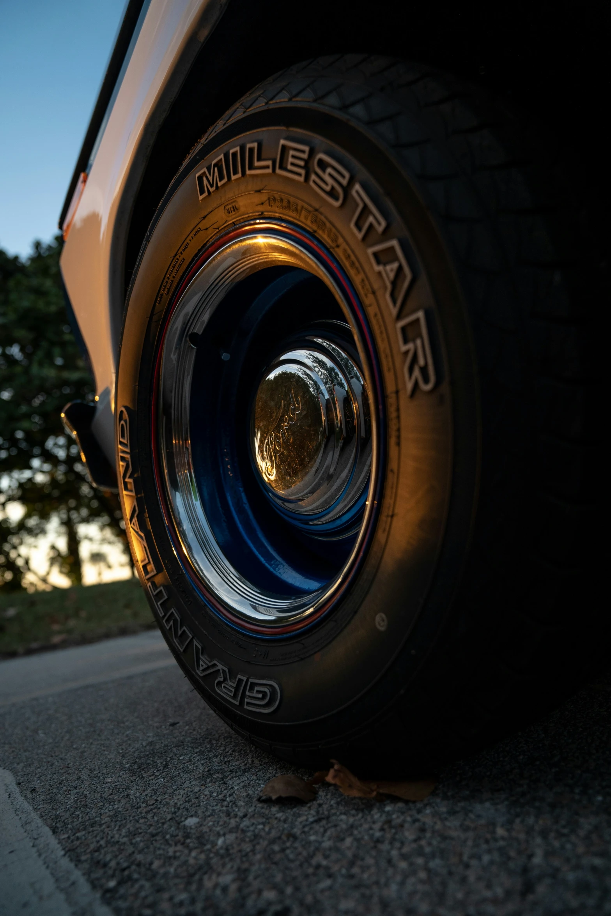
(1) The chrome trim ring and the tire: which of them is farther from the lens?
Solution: the chrome trim ring
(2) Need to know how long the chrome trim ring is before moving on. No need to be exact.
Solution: about 44 cm
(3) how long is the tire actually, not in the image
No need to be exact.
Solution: about 57 cm
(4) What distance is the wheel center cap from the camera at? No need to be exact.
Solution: about 80 cm
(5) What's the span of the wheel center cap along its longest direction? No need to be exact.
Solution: about 18 cm
